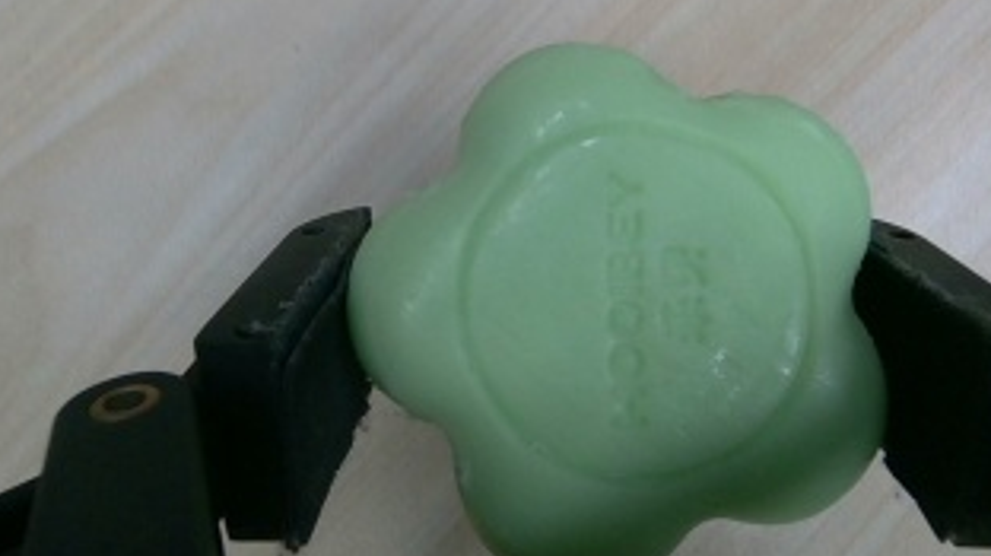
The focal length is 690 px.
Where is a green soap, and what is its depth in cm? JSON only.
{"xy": [620, 309], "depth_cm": 7.3}
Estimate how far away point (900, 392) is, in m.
0.080
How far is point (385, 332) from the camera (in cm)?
7.4
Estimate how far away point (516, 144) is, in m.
0.073
